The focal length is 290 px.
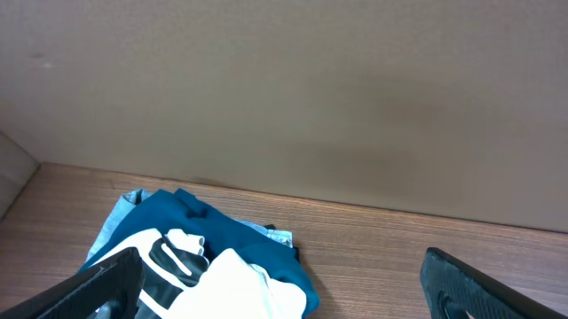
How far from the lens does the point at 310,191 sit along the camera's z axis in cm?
46.9

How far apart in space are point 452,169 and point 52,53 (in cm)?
46.4

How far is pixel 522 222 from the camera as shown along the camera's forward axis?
465 mm

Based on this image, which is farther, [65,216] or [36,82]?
[65,216]

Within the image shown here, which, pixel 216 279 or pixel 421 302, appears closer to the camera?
pixel 216 279

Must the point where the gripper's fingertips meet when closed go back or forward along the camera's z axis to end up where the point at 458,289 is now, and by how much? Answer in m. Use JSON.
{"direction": "back", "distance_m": 0.020}

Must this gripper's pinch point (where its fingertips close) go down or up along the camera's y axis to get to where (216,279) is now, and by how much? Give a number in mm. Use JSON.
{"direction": "down", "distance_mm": 84}

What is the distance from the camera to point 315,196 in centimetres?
47.9

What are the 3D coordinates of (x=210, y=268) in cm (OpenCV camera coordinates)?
(-7.4, 10.9, 28.9)

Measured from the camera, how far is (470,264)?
1.448 feet

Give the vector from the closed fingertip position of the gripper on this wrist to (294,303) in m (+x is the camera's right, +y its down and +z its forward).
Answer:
(0.012, 0.120, 0.211)

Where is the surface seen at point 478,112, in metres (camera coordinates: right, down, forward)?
(0.187, -0.046, 0.274)

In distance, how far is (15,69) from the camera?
0.31 metres

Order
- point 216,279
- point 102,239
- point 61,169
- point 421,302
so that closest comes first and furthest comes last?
point 216,279
point 102,239
point 421,302
point 61,169

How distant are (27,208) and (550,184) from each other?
774mm

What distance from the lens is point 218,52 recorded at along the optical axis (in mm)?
255

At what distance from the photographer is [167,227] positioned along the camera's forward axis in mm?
343

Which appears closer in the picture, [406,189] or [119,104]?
[119,104]

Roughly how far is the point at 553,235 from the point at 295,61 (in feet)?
1.74

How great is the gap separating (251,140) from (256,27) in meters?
0.16

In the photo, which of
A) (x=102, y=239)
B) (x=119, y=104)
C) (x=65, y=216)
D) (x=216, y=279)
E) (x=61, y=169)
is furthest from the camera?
(x=61, y=169)

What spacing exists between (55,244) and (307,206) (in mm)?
399

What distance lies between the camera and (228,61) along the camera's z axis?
0.26 m

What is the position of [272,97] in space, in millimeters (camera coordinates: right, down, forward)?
(-12, -64, 296)

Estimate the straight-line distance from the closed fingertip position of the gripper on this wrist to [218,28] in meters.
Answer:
0.21

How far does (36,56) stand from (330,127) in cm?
31.2

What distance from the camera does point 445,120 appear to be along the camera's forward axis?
29.0 centimetres
